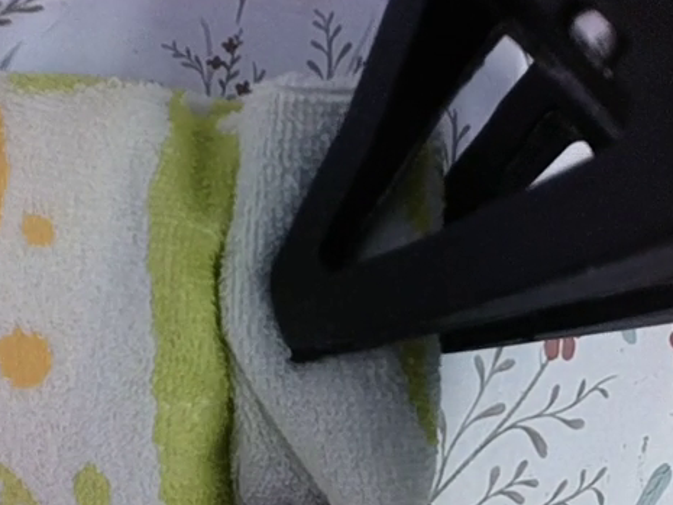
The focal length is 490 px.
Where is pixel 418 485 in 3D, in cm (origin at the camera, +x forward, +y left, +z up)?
(8.1, -1.4, -4.2)

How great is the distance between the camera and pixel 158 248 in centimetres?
8.5

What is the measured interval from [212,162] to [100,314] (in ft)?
0.117

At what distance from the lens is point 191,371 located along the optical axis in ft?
0.277

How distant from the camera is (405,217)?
0.083 m

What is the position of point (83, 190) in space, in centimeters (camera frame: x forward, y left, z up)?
(8.3, 4.7, 1.2)

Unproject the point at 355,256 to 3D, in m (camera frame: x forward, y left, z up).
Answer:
(0.081, -0.003, -0.001)

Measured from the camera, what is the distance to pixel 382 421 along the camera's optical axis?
8.1 cm

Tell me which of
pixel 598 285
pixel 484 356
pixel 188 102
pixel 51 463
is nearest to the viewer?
pixel 598 285

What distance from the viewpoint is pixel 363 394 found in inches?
3.21

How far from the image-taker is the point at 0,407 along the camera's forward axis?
0.242ft

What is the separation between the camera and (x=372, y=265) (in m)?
0.069

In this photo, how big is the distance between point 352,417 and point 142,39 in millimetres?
100

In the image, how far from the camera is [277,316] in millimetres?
84

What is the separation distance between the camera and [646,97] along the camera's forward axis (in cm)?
4.0

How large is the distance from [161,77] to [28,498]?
0.313ft

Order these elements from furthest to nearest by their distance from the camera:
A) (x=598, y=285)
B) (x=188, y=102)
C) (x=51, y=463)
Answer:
1. (x=188, y=102)
2. (x=51, y=463)
3. (x=598, y=285)

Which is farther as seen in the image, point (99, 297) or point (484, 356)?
point (484, 356)

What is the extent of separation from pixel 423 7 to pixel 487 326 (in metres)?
0.050

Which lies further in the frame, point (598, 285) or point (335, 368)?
point (335, 368)
